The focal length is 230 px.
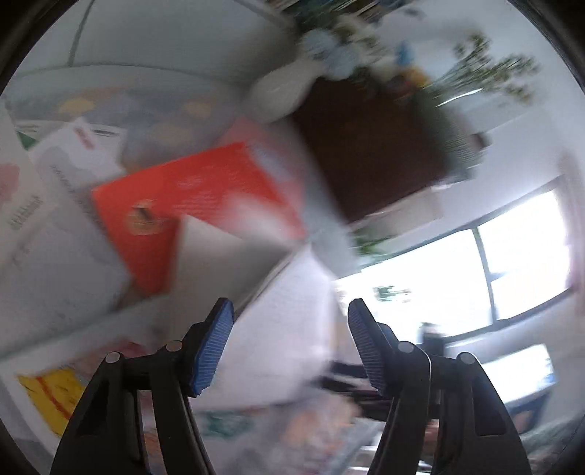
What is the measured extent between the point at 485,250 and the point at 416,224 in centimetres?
65.9

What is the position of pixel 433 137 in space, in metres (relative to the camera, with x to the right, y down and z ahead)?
(0.264, -0.190, 0.333)

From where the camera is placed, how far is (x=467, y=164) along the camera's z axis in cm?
35.0

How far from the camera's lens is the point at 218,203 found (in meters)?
0.23

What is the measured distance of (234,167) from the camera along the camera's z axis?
26.9 cm

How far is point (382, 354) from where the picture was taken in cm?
7.0

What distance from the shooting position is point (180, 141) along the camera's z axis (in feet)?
0.78

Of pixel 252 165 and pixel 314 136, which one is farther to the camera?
pixel 314 136

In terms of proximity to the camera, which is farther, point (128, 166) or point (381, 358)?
point (128, 166)

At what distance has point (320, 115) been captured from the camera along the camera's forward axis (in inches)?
17.51

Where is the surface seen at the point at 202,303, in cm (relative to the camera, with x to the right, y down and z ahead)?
(-7.5, 5.5, 17.3)

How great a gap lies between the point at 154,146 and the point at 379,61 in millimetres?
429

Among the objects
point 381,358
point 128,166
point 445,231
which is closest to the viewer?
point 381,358

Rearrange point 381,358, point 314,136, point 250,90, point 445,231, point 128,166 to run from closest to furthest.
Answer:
1. point 381,358
2. point 128,166
3. point 250,90
4. point 314,136
5. point 445,231

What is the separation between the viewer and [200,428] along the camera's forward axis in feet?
0.40

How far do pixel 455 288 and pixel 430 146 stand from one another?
1697mm

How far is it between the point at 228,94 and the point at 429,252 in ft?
5.87

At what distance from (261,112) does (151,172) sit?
0.28 metres

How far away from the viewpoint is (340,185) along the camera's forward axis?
1.504 ft

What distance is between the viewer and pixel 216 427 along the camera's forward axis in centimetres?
13.1

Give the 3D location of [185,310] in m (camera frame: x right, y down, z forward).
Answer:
(-0.085, 0.057, 0.159)

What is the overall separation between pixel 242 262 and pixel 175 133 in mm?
185

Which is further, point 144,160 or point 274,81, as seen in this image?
point 274,81
